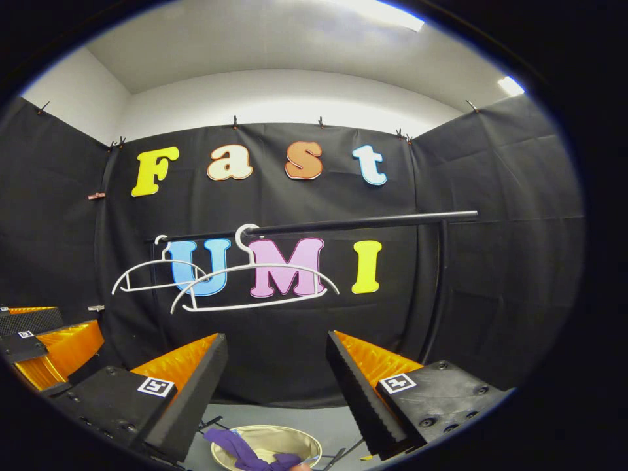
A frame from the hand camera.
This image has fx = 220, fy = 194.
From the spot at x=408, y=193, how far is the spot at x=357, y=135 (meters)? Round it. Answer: 0.5 m
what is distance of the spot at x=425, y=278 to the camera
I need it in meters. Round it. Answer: 1.1 m
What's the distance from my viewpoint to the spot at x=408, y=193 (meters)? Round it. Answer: 1.2 m
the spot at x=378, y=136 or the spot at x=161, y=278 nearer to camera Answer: the spot at x=161, y=278
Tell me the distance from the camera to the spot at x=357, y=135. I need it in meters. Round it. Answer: 1.3 m
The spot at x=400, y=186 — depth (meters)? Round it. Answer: 1.2 m
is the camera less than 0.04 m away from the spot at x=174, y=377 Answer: no
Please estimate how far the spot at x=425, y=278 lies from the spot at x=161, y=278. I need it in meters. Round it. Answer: 1.4 m
